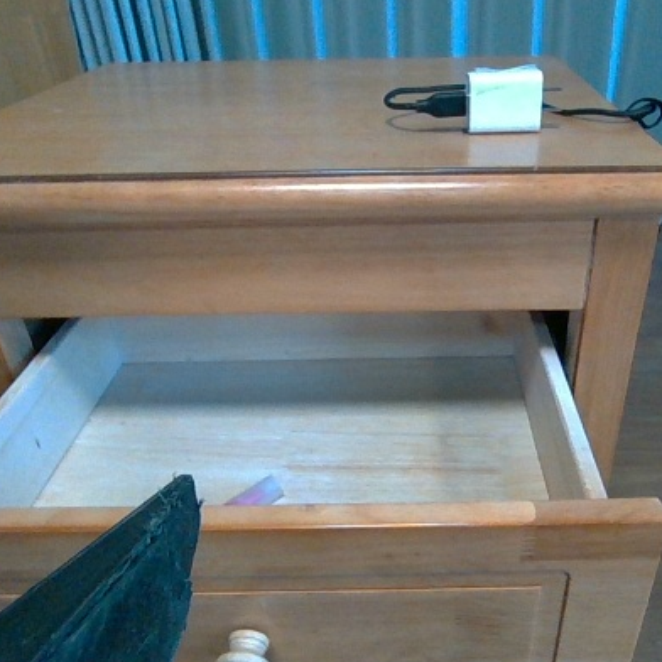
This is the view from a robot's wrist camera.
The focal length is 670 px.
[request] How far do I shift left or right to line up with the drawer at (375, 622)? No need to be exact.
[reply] The lateral shift required before the jaws line up with the drawer at (375, 622) is 0.02 meters to the left.
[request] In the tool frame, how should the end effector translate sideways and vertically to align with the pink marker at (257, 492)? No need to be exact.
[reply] To center the pink marker at (257, 492) on the tool axis, the gripper moves 0.10 meters to the left and 0.22 meters down.
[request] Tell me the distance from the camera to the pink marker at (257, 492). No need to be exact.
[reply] The range from the camera to the pink marker at (257, 492) is 0.42 meters.
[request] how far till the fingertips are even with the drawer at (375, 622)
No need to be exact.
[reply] The gripper's remaining advance to be level with the drawer at (375, 622) is 0.13 meters.
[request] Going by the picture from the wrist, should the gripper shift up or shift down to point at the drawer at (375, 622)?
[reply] To be aimed dead at the drawer at (375, 622), I should move in my camera view down.
